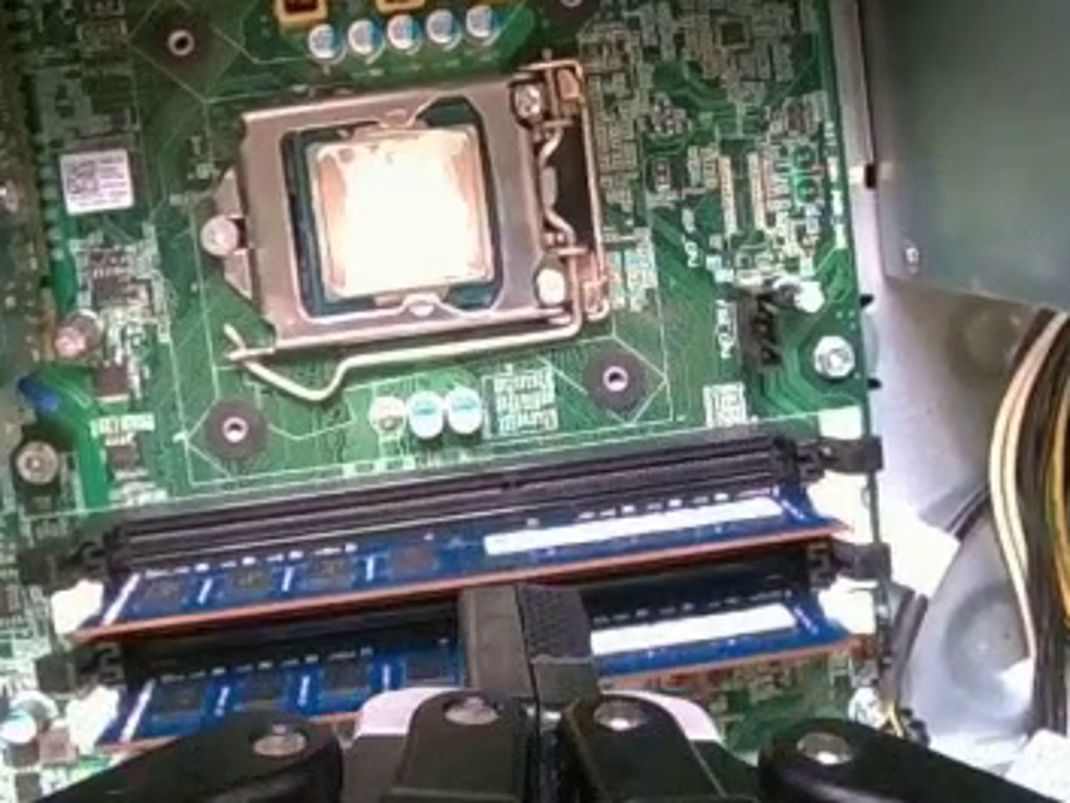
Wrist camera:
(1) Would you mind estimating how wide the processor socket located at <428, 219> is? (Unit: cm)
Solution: 5.2 centimetres.
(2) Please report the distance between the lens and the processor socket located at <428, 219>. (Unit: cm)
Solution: 22.8 centimetres.
